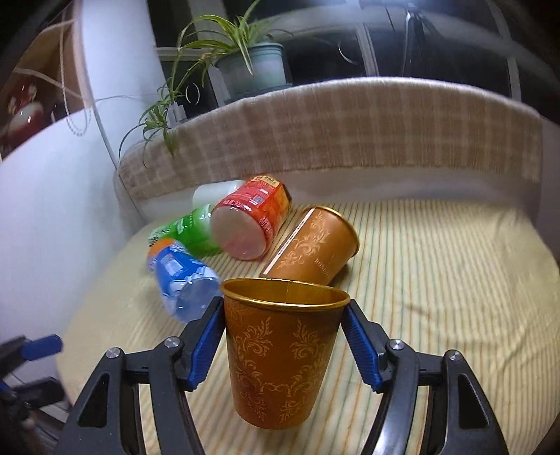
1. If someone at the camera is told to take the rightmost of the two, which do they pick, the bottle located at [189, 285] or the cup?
the cup
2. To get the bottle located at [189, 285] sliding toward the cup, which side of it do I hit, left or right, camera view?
left
